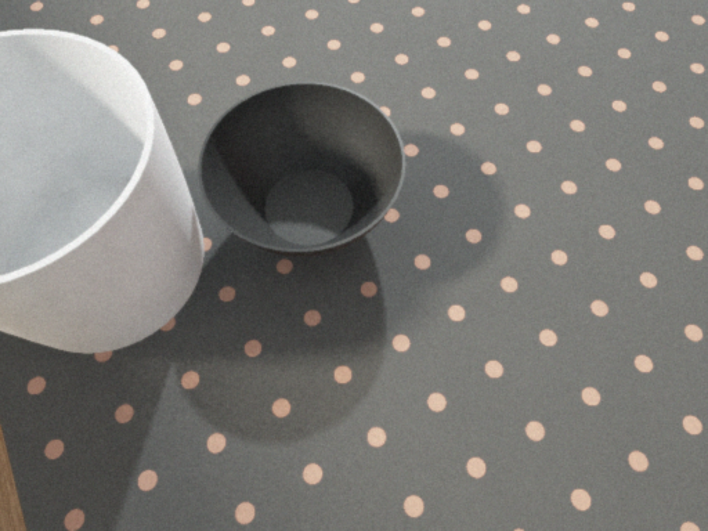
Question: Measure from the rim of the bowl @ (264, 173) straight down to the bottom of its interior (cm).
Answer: 4.5 centimeters.

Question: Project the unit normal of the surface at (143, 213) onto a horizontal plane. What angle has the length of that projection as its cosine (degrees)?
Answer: 2 deg.

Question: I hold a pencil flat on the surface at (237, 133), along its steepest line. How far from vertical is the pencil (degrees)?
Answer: 24 deg.

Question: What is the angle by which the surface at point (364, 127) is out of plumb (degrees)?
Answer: 25 deg.

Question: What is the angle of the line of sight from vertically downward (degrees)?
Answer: 25 deg.

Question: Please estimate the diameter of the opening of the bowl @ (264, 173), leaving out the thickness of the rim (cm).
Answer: 10.3 centimeters.

